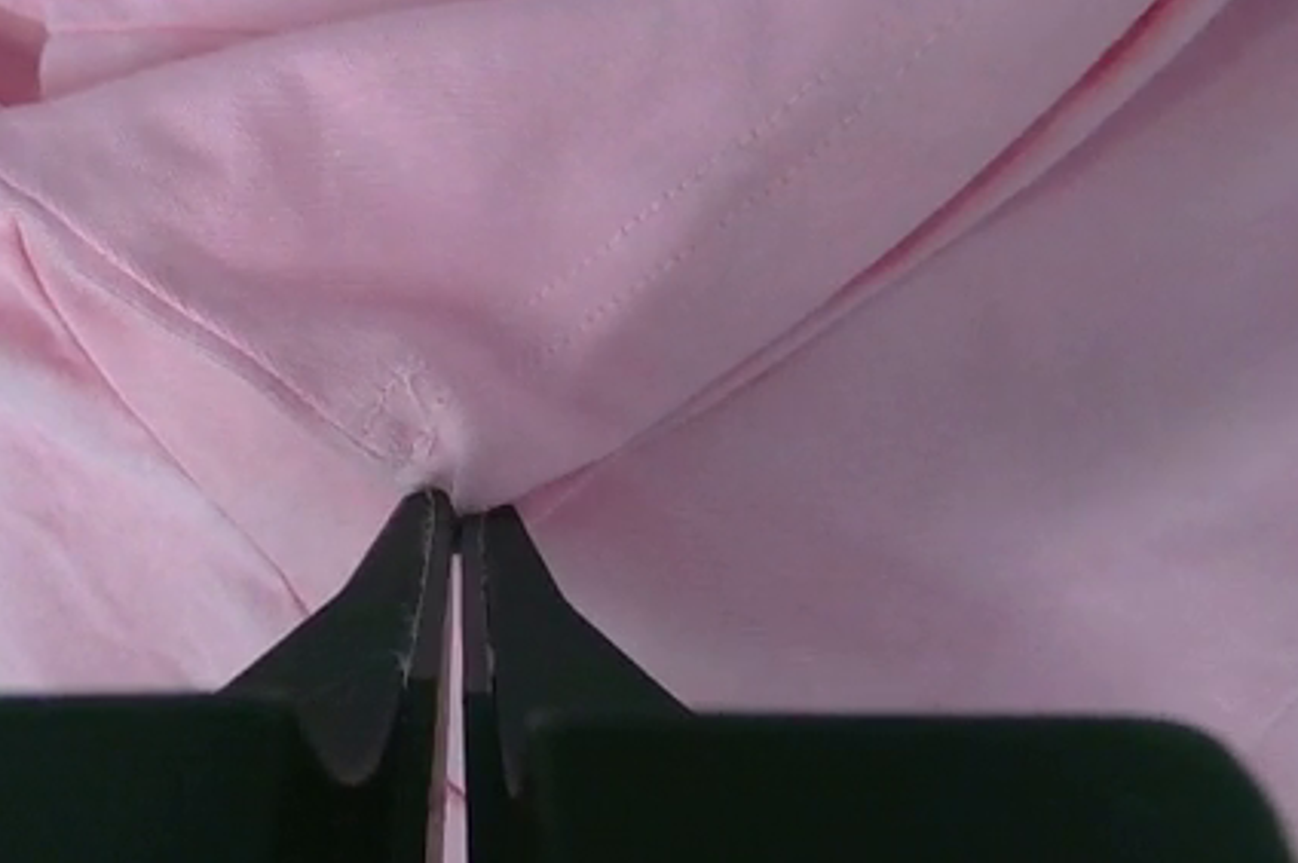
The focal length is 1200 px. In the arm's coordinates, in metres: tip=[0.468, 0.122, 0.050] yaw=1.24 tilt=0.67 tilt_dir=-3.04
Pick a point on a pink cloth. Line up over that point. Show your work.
Pink cloth: pixel (825, 123)
Where the gripper would land: (484, 495)
Gap right in the image: about 0.039 m
Gap up in the image: about 0.049 m
Image right, in the arm's axes = (cos(yaw), sin(yaw)) = (cos(1.24), sin(1.24)) = (0.325, 0.946)
Image up, in the arm's axes = (-sin(yaw), cos(yaw)) = (-0.946, 0.325)
Move = gap right * image right + gap up * image up = 0.039 * (0.325, 0.946) + 0.049 * (-0.946, 0.325) = (-0.034, 0.053) m
Target = tip + move = (0.468, 0.122) + (-0.034, 0.053) = (0.434, 0.175) m
Distance to move = sqrt((-0.034)^2 + 0.053^2) = 0.063 m
Lined up already (within 0.02 m)? 0.063 >= 0.02, so no
